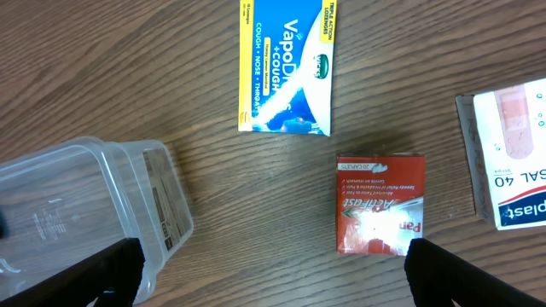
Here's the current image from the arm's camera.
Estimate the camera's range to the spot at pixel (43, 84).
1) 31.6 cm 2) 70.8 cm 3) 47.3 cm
1)
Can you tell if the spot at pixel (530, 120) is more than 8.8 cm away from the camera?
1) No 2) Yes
2)
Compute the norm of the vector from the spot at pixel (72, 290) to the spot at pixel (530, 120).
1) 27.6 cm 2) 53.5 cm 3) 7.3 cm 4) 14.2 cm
1)
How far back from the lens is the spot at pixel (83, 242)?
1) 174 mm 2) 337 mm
2)
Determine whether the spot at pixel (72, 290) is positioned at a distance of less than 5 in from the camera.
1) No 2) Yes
2)
